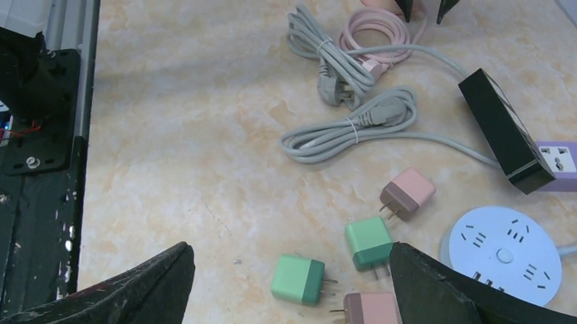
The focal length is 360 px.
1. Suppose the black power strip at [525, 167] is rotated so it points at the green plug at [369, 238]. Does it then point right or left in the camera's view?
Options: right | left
left
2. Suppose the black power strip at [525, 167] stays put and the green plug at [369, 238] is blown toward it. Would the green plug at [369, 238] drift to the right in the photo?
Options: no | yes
yes
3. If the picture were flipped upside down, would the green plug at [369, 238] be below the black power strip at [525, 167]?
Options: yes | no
no
